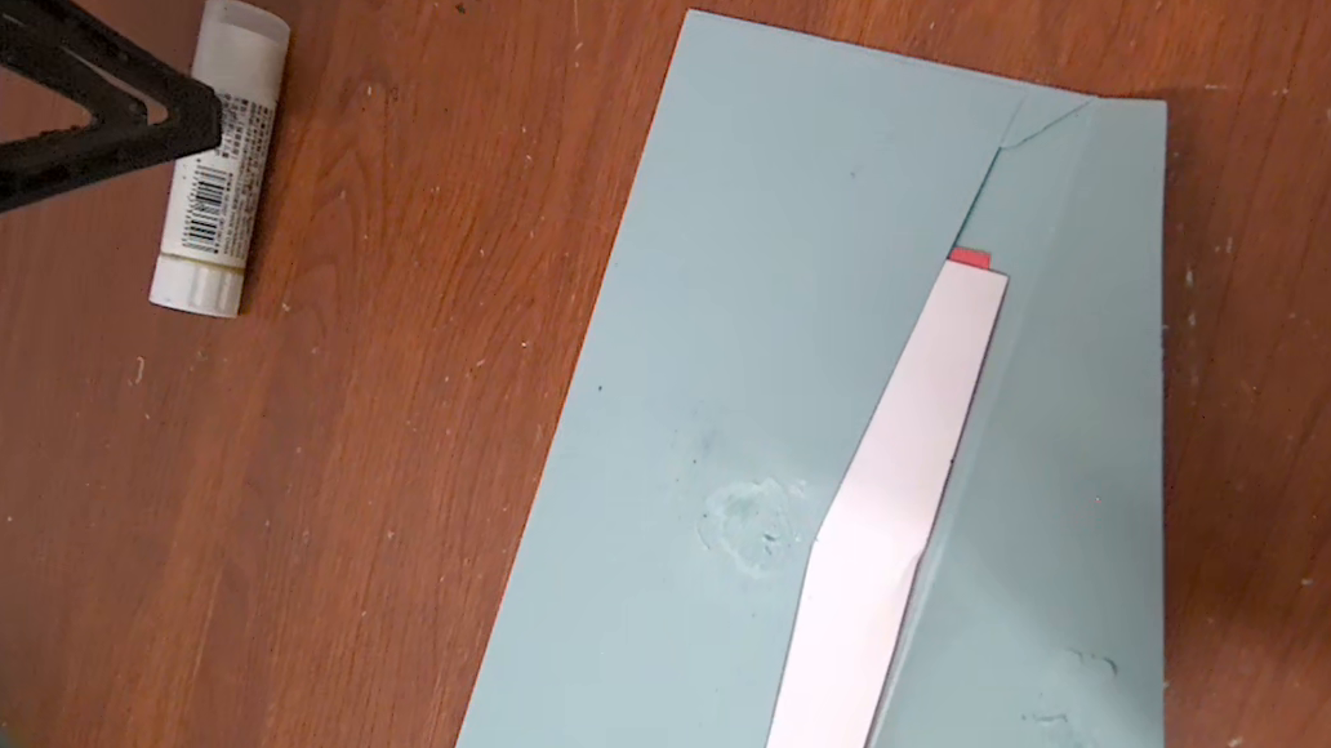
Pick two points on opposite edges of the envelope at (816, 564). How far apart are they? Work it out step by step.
Actual size ≈ 15.9 cm
Edges: (541, 477), (1162, 673)
Size in pixels = √((1162 - 541)² + (673 - 477)²) = 651 px
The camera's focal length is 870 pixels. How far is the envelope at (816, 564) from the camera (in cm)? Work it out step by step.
Distance from the camera = focal length · actual size / size in pixels = 870 · 15.9 / 651 = 21.2 cm
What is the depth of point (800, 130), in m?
0.218
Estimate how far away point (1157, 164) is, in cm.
17.8
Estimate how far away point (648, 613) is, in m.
0.225
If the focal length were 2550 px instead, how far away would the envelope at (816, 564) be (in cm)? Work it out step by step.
Distance from the camera = focal length · actual size / size in pixels = 2550 · 15.9 / 651 = 62.3 cm
